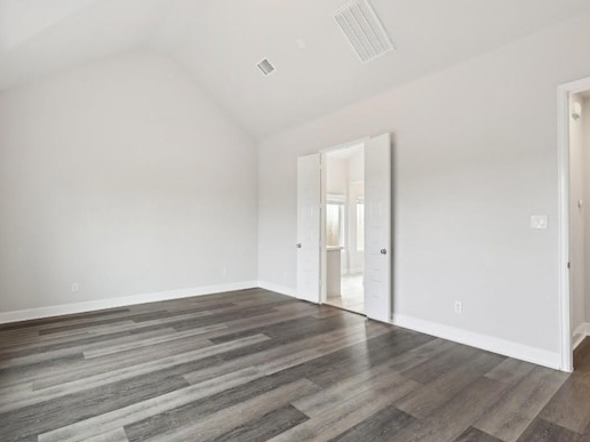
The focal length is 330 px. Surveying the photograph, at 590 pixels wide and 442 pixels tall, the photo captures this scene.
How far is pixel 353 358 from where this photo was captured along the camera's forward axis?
308cm

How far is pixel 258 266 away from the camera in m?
6.44

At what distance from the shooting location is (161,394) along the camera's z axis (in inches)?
94.0

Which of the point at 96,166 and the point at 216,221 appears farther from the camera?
the point at 216,221

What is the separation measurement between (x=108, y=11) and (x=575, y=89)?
4.49 metres

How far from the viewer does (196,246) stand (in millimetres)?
5662

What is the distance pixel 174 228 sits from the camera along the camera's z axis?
213 inches

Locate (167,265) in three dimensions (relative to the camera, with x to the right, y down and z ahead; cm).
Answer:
(-210, 73, 534)

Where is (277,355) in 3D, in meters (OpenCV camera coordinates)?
(-0.17, 1.28, 3.11)

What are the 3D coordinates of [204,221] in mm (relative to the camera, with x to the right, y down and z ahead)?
(-1611, 1, 5770)

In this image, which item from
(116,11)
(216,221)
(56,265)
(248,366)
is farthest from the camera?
(216,221)

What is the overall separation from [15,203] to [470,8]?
555cm

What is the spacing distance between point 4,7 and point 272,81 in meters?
3.04

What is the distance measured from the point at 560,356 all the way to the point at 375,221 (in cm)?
220

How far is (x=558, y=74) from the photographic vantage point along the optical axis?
114 inches

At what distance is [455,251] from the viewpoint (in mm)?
3558

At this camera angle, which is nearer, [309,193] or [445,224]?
[445,224]

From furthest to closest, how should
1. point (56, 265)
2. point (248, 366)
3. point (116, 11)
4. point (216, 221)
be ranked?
point (216, 221) > point (56, 265) > point (116, 11) > point (248, 366)

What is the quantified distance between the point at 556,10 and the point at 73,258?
5.98 metres

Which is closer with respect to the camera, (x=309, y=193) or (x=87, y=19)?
(x=87, y=19)

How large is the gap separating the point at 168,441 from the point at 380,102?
4.12 m

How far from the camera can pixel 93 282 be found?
4667mm

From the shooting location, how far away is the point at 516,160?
314 centimetres
